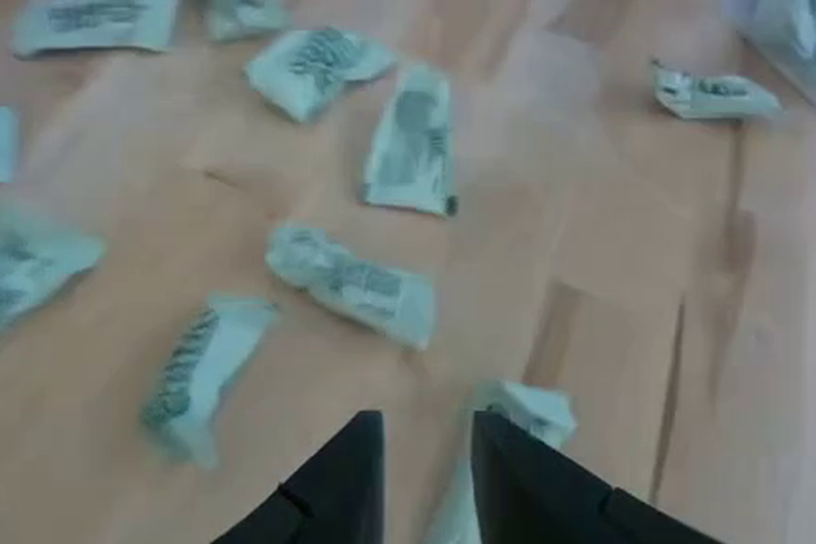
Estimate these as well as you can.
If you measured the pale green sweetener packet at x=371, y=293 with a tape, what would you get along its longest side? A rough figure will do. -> 2 inches.
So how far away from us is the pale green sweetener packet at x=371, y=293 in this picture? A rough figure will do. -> 7 inches.
